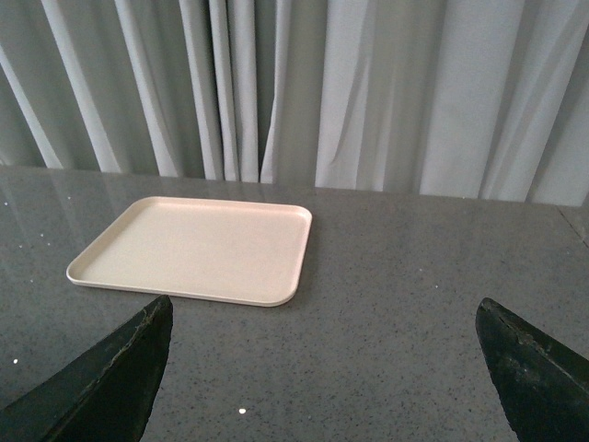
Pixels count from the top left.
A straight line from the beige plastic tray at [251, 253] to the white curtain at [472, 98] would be 40.0 centimeters long.
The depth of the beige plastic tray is 52.2 centimeters.
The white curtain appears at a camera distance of 54.4 centimeters.
